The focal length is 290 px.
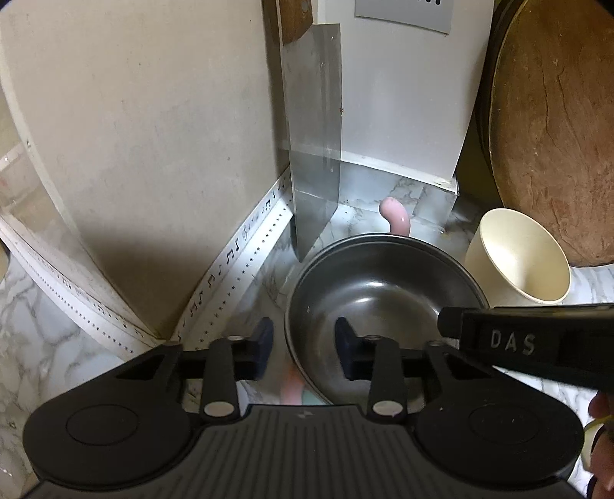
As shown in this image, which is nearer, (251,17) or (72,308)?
(251,17)

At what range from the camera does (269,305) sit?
232mm

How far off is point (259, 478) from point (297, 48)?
0.19m

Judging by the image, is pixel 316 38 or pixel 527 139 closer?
pixel 316 38

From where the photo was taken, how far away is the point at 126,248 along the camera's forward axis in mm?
98

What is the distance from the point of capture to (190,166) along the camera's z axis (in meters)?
0.12

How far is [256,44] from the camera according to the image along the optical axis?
12.8 cm

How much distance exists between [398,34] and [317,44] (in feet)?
0.27

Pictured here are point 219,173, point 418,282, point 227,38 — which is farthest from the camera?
point 418,282

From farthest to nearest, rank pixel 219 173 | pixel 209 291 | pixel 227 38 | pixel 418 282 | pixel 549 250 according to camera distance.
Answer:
pixel 549 250 > pixel 418 282 > pixel 209 291 > pixel 219 173 > pixel 227 38

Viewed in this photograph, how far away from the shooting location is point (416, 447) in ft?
0.15

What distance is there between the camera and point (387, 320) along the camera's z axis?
0.632 ft

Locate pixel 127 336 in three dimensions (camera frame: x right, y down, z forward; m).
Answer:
(-0.109, 0.050, 0.149)

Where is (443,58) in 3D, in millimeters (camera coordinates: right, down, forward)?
(116, -164, 177)

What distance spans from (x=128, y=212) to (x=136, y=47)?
62 mm

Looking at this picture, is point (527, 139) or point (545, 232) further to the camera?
point (545, 232)

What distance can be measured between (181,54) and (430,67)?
7.95 inches

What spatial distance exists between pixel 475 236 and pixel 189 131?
0.23 m

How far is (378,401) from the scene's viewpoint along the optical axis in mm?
61

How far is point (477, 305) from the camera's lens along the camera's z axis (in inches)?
6.08

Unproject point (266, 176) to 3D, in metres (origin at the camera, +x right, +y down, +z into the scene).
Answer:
(-0.028, -0.057, 0.203)

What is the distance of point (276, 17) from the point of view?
127 mm

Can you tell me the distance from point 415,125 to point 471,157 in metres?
0.08
